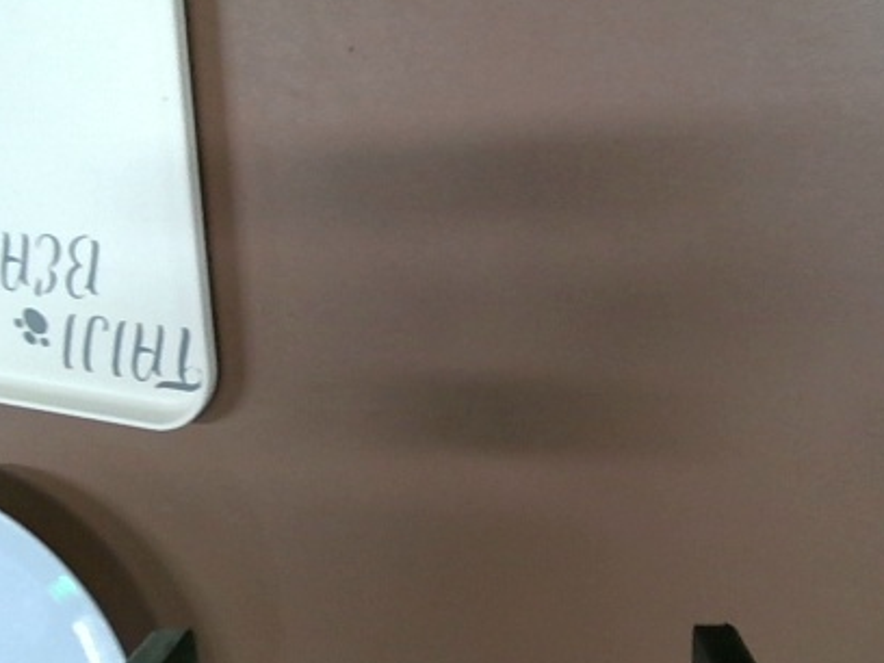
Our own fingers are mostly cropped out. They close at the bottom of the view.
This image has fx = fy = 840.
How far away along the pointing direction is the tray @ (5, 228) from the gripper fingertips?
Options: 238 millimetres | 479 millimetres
238 millimetres
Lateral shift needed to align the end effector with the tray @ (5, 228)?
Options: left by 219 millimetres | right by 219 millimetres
left by 219 millimetres
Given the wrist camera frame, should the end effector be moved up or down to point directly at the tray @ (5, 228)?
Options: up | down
up
